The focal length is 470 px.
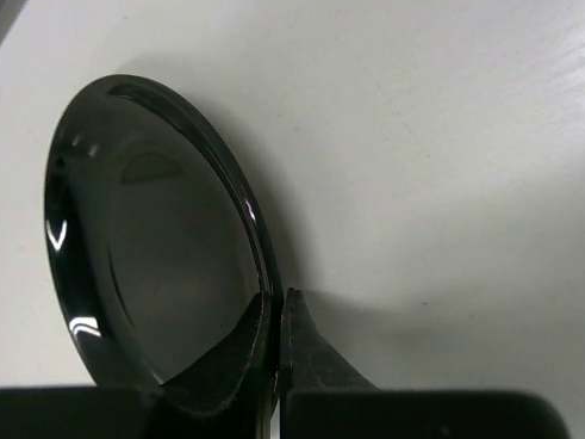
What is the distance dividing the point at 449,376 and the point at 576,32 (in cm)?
9.6

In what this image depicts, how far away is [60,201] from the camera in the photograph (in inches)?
8.77

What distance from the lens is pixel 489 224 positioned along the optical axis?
4.96 inches

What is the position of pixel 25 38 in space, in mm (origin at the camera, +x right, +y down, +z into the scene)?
(-153, -103, 275)

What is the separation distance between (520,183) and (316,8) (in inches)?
3.30

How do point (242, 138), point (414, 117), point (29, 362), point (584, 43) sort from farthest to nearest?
1. point (29, 362)
2. point (242, 138)
3. point (414, 117)
4. point (584, 43)

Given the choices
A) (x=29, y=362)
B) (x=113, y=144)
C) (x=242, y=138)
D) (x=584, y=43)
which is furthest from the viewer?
(x=29, y=362)

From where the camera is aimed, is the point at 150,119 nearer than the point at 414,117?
No

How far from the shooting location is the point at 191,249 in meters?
0.19

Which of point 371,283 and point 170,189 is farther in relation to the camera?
point 170,189

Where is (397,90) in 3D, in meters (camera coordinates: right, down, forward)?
(0.031, -0.038, 0.139)

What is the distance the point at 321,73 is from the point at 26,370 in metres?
0.30

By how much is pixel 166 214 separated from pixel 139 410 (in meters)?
0.17

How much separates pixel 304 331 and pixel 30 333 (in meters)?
0.28

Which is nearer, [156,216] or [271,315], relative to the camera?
[271,315]

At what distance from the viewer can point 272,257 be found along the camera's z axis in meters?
0.15

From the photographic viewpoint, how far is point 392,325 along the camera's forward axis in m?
0.15

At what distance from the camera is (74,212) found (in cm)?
22.1

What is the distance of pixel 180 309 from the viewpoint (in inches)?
7.72

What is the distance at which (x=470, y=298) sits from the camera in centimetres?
13.1

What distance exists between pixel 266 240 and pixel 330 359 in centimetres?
6.9

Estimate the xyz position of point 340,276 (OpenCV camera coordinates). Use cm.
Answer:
(1.6, 1.9, 15.6)

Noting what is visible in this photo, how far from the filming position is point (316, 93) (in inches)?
6.14
